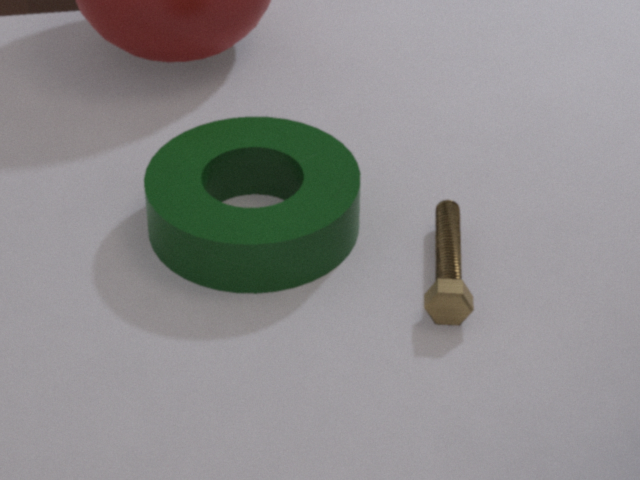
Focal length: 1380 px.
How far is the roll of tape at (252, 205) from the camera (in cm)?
42.1
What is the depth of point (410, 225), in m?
0.439
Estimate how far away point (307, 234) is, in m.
0.405
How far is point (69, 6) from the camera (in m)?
1.765
